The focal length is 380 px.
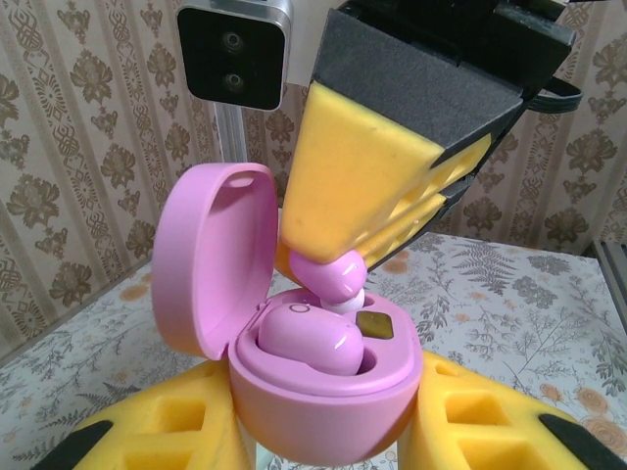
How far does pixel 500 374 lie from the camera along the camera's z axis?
428mm

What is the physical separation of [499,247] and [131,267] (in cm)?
64.4

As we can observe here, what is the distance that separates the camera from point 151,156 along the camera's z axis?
0.673 m

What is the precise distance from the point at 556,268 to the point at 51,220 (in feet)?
2.483

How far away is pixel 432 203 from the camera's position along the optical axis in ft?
0.423

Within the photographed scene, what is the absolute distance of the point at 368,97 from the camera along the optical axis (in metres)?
0.089

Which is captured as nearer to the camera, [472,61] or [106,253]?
[472,61]

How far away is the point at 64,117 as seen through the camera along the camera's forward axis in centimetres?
52.1

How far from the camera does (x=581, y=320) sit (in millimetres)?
497

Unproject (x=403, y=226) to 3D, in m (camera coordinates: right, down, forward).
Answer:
(0.027, -0.003, 0.121)

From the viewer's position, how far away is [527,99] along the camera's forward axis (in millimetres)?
116

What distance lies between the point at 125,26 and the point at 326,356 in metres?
0.688

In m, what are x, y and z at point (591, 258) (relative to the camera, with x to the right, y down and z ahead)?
(0.448, 0.038, 0.617)

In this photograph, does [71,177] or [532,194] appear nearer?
[71,177]

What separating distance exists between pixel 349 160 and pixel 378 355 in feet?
0.140

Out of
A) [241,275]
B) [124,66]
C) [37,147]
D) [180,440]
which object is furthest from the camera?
[124,66]

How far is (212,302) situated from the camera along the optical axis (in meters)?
0.083

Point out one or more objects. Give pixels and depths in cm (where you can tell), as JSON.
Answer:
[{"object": "lid", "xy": [208, 262]}, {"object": "pink charging case", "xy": [328, 411], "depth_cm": 6.0}]
